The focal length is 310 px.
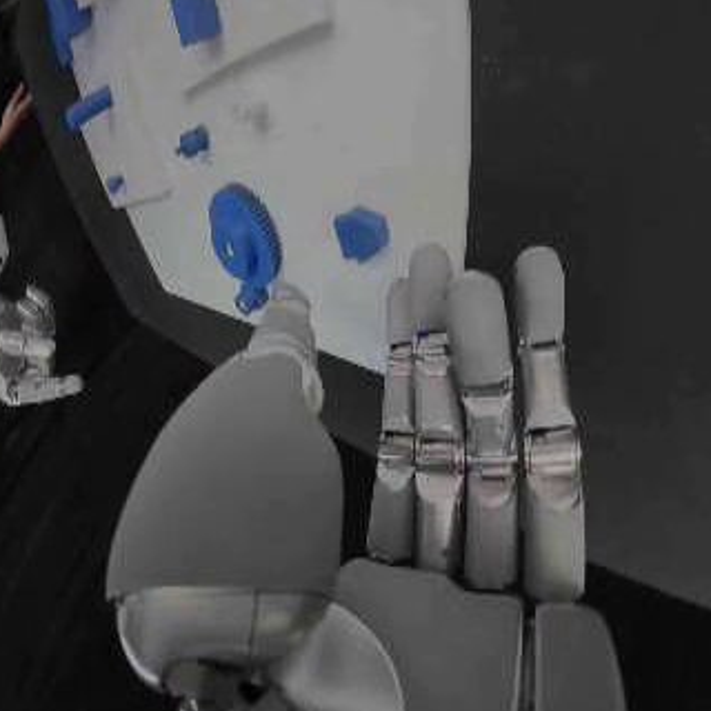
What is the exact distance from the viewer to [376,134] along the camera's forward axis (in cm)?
12.4

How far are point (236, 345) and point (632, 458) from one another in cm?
36.5

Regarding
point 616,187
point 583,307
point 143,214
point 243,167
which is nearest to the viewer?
point 616,187

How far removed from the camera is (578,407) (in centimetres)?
14.8

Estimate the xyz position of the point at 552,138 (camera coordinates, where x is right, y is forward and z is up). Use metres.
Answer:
(0.073, 0.091, 0.067)

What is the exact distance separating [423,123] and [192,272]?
10.13 inches

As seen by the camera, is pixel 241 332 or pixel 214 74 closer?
pixel 214 74

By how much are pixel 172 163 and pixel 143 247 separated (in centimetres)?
17.0

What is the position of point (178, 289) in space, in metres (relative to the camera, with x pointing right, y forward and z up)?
(-0.208, 0.327, 0.065)

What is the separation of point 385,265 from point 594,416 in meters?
0.14

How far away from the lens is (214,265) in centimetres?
25.4

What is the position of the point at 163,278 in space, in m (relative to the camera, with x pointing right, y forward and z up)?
(-0.237, 0.334, 0.080)

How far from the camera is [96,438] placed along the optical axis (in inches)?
35.99

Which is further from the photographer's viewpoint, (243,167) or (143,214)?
(143,214)

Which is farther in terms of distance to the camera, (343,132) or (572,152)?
(343,132)

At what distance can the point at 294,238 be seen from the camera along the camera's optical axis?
18.6 centimetres

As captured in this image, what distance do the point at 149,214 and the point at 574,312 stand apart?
35.3 centimetres

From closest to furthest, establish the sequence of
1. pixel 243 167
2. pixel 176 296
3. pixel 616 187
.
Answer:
pixel 616 187
pixel 243 167
pixel 176 296

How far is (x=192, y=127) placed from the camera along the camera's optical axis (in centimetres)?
16.9

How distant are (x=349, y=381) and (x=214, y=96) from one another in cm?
18.9

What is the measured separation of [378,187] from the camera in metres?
0.14

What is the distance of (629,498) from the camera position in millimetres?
156

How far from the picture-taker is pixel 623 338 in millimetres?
113
